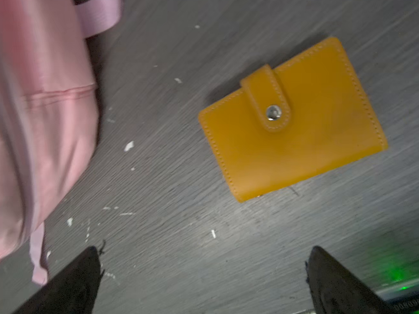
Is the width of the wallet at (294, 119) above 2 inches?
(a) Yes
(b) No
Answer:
(a) Yes
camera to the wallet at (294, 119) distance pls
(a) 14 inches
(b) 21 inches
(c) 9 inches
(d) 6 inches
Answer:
(d) 6 inches
